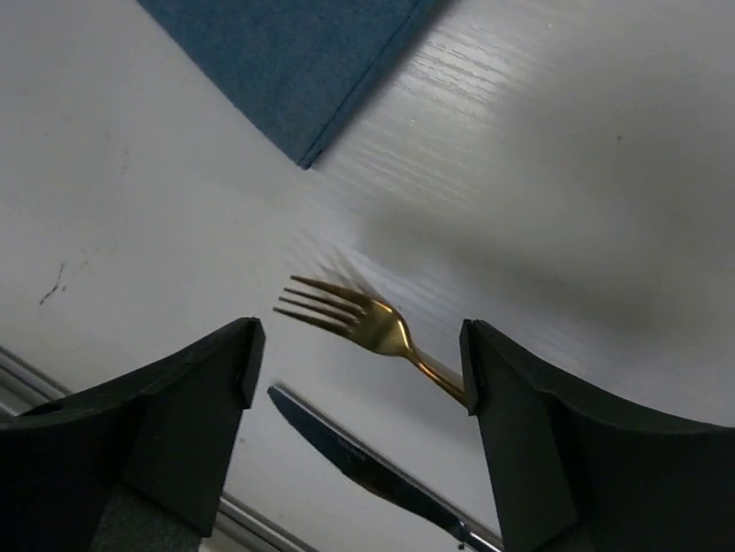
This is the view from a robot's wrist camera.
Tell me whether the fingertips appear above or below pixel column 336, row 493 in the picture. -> Above.
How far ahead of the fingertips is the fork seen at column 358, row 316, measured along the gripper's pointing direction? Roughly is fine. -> 1 in.
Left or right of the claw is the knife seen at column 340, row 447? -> Left.
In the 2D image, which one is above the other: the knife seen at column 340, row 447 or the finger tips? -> The finger tips.
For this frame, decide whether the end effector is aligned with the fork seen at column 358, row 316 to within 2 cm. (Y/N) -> N.
